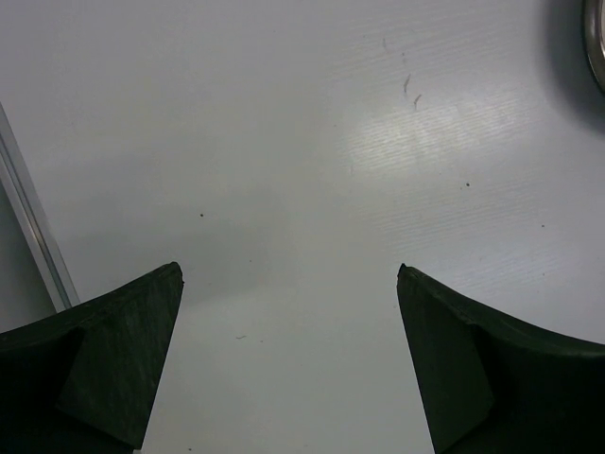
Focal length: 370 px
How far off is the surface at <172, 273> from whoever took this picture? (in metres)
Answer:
approximately 0.139 metres
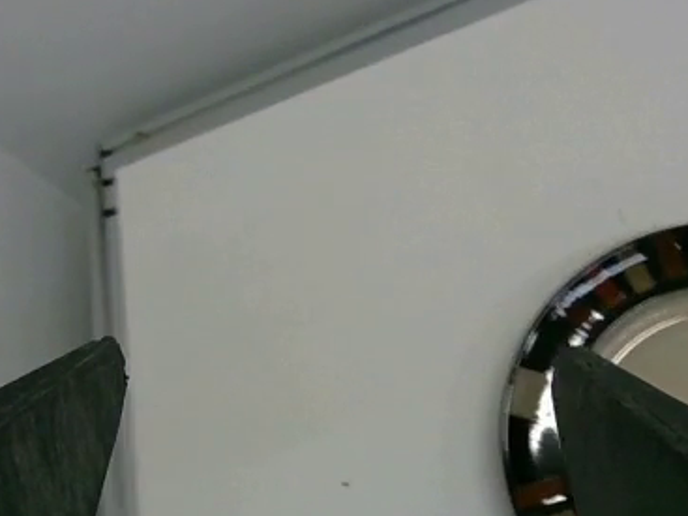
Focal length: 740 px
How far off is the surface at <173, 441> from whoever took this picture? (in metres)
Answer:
approximately 0.467 metres
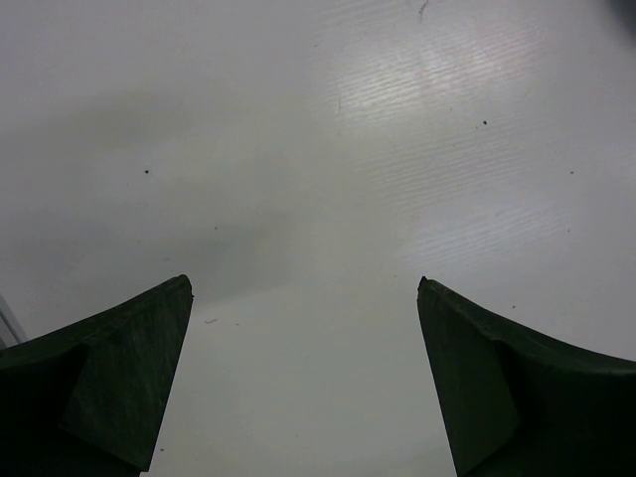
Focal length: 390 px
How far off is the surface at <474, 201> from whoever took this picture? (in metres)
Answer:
approximately 0.309 metres
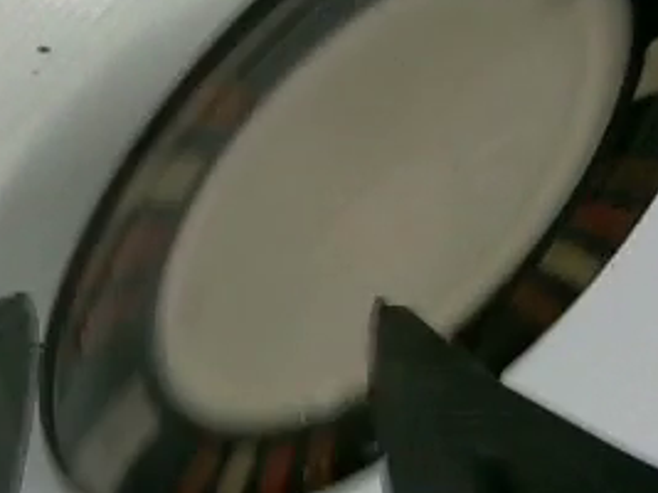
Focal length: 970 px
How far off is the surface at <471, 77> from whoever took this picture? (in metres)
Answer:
approximately 0.224 metres
